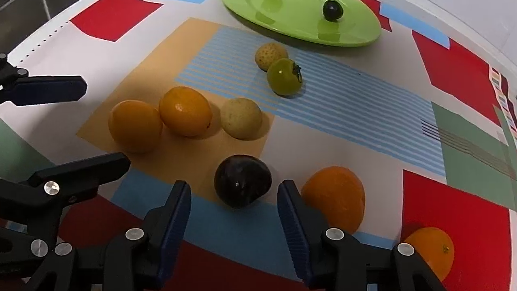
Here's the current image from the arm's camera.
If the rule is 'grab the dark purple fruit @ (242, 178) unless it is farther from the camera than the small yellow fruit @ (271, 52)', should the dark purple fruit @ (242, 178) be grabbed?
(a) no (b) yes
(b)
Is it correct to say that the small yellow fruit @ (271, 52) sits farther from the camera than the dark purple fruit @ (242, 178)?
(a) yes (b) no
(a)
